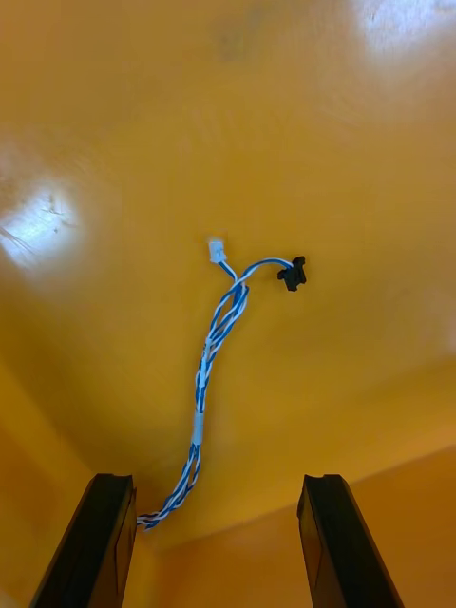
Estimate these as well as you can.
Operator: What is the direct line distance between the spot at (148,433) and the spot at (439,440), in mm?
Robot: Roughly 144 millimetres in a straight line.
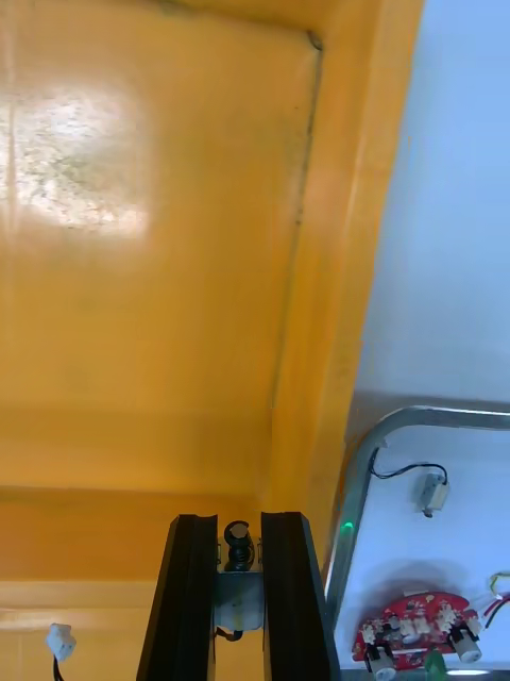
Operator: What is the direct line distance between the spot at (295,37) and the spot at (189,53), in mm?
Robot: Roughly 55 millimetres in a straight line.
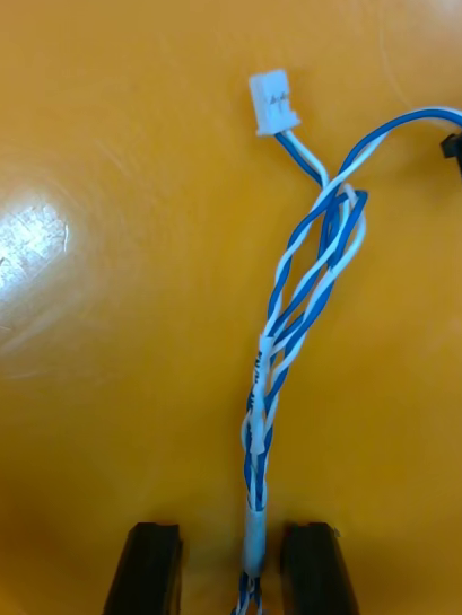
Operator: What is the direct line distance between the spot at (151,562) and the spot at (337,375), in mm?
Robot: Roughly 53 millimetres in a straight line.
